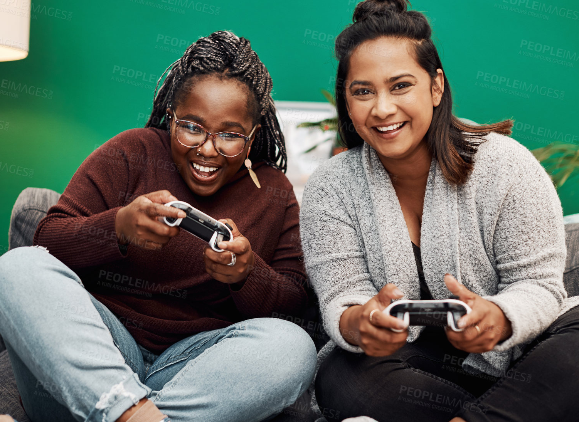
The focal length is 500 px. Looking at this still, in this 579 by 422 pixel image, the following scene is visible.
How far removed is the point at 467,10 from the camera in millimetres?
2253

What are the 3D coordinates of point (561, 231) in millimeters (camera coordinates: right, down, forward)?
(542, 41, 994)

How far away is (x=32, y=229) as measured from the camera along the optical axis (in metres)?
1.39

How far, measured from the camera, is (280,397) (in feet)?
3.10

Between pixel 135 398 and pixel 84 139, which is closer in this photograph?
pixel 135 398

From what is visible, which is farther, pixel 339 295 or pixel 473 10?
pixel 473 10

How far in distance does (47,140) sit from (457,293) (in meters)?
2.15

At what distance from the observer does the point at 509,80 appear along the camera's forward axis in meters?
2.24

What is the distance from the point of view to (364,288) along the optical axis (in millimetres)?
1079

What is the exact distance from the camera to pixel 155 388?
0.99 metres

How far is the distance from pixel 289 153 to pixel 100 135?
1.04 metres

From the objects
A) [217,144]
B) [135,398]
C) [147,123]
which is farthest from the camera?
[147,123]

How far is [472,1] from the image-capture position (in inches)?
88.4

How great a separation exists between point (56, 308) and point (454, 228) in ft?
2.55

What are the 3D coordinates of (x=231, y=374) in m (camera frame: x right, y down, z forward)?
(-0.11, 0.30, 0.91)

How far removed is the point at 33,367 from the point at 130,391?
18 cm

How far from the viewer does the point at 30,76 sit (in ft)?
7.78

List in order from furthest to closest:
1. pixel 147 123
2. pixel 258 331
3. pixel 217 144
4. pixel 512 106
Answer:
pixel 512 106, pixel 147 123, pixel 217 144, pixel 258 331

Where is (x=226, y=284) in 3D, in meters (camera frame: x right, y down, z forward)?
(-0.15, 0.18, 1.20)

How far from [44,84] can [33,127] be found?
209mm

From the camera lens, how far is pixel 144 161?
1.23 meters

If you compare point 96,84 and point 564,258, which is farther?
point 96,84

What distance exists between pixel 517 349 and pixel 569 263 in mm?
348
